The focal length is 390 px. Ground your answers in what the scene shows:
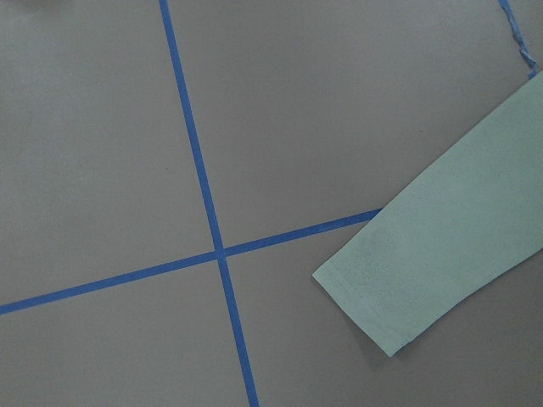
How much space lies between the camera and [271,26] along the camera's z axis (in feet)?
1.584

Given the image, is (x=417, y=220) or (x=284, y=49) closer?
(x=417, y=220)

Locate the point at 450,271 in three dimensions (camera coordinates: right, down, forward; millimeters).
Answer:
(193, 71, 425)

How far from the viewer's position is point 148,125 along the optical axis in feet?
1.550

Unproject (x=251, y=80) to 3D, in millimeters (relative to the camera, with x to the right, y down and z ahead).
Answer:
(-24, -151, 474)

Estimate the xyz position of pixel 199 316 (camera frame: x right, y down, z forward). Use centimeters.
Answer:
(-7.9, 12.2, 43.5)

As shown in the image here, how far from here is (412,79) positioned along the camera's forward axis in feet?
1.518

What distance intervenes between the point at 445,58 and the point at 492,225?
0.201 meters

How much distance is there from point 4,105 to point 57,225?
0.560ft

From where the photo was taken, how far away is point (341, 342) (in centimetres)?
42.2

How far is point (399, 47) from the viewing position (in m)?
0.470

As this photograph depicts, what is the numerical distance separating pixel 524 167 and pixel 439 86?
0.131m

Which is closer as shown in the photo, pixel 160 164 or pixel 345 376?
pixel 345 376

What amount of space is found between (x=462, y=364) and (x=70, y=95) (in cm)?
54.4

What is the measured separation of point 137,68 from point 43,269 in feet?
0.863

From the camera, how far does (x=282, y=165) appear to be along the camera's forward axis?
17.94 inches

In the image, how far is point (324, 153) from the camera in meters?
0.455

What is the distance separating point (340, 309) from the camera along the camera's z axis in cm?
42.8

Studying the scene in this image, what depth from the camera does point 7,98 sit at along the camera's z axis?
0.489 metres

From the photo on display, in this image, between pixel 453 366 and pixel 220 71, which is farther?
pixel 220 71

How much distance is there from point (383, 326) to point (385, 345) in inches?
0.73
